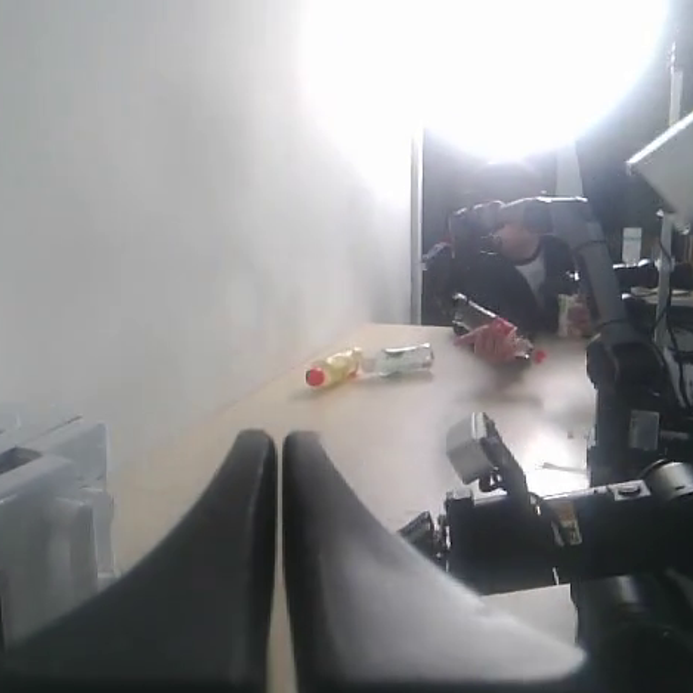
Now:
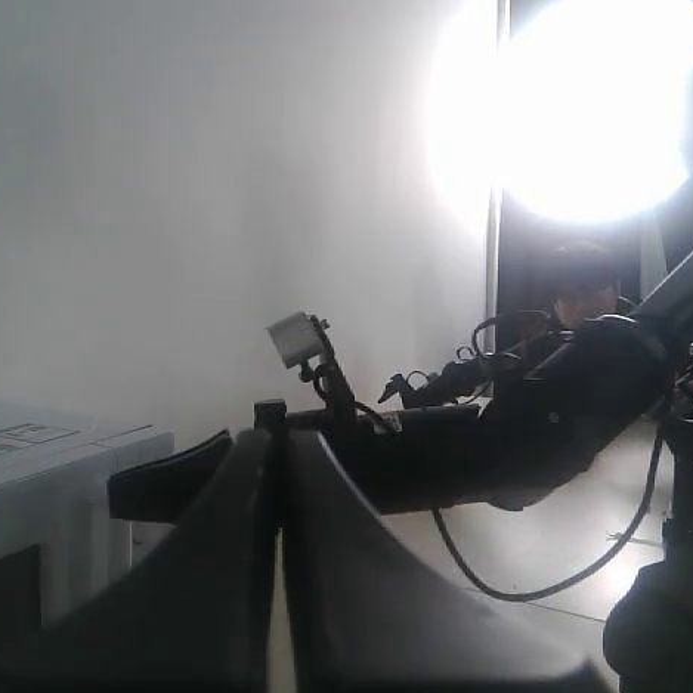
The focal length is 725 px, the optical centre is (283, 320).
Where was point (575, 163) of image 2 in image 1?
[496, 84]
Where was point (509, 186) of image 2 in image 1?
[432, 111]
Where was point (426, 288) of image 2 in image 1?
[355, 223]
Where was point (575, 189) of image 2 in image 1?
[497, 112]
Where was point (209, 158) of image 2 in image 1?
[121, 106]
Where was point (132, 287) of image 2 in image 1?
[49, 253]
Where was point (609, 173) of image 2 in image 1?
[529, 94]
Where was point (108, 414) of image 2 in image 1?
[35, 389]
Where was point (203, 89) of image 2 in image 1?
[108, 29]
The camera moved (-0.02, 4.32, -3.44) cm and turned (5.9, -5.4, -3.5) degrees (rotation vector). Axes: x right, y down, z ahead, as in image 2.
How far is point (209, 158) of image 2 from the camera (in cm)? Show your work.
Match in image 1: (121, 106)
Lens distortion: small
Without the rotation = (121, 106) rotated by (-5.9, 5.4, 3.5) degrees = (205, 181)
Parallax in y = 181 - 158 = 23 px
Pixels from centre = 181 - 320 = -139 px
Depth = (focal length * move down - pixels from centre * move ahead) / parallax = (725 * 4.32 - (-139) * (-3.44)) / 23 = (3132 - 478.16) / 23 = 2653.84 / 23 = 115.4 cm
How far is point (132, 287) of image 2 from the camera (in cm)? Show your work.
Match in image 1: (49, 253)
Lens distortion: small
Without the rotation = (49, 253) rotated by (-5.9, 5.4, 3.5) degrees = (126, 317)
Parallax in y = 317 - 287 = 30 px
Pixels from centre = 317 - 320 = -3 px
Depth = (focal length * move down - pixels from centre * move ahead) / parallax = (725 * 4.32 - (-3) * (-3.44)) / 30 = (3132 - 10.32) / 30 = 3121.68 / 30 = 104.1 cm
